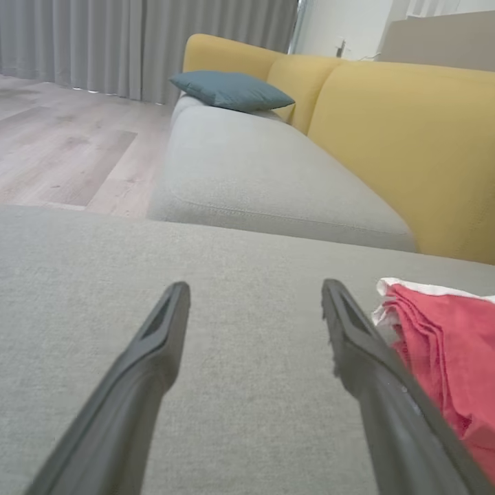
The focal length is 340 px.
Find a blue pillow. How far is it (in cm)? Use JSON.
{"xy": [229, 90], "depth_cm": 154.9}
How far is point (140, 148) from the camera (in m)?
1.930
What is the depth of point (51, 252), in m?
0.321
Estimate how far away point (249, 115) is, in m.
1.411
